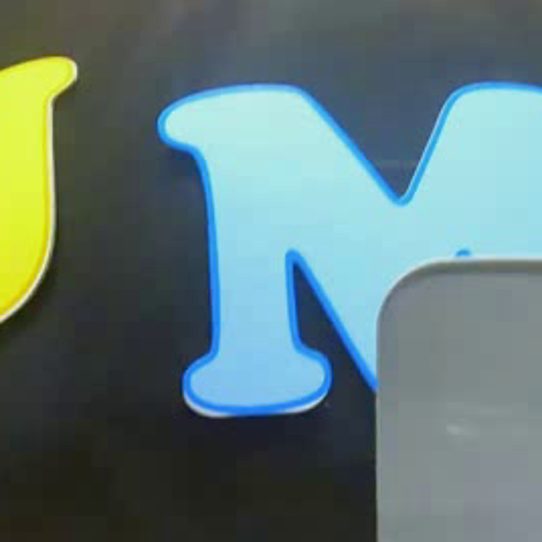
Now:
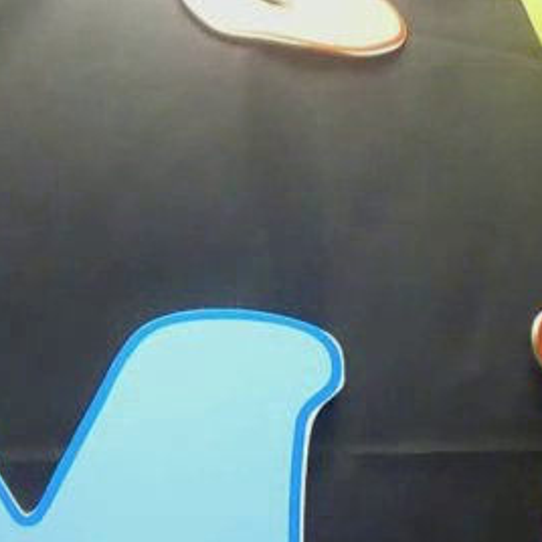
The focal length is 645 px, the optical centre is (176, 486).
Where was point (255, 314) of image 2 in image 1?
[526, 86]
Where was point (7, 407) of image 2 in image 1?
[378, 138]
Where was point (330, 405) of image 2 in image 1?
out of view
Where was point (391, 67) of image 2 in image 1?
out of view
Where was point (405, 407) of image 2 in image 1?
out of view
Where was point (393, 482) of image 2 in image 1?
out of view
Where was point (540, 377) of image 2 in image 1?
out of view
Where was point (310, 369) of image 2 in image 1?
out of view
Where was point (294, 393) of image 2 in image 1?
out of view
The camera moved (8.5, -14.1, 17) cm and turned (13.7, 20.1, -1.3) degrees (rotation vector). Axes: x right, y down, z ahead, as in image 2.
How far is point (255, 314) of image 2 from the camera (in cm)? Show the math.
Match in image 1: (526, 86)
Lens distortion: too large to triangulate
Estimated depth: about 32.3 cm
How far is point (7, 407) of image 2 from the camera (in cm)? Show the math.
Match in image 1: (378, 138)
Lens distortion: too large to triangulate
Estimated depth: about 31.8 cm
